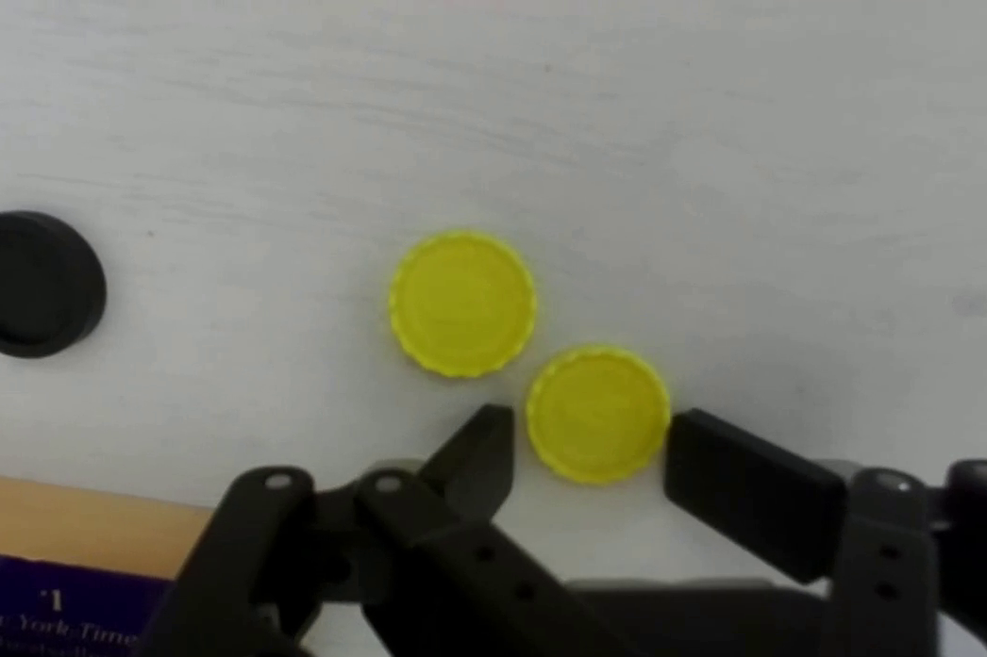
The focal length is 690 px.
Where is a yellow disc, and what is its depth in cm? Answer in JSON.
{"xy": [599, 416], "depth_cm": 15.1}
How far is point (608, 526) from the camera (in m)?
0.16
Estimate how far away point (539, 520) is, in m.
0.16
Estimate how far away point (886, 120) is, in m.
0.14
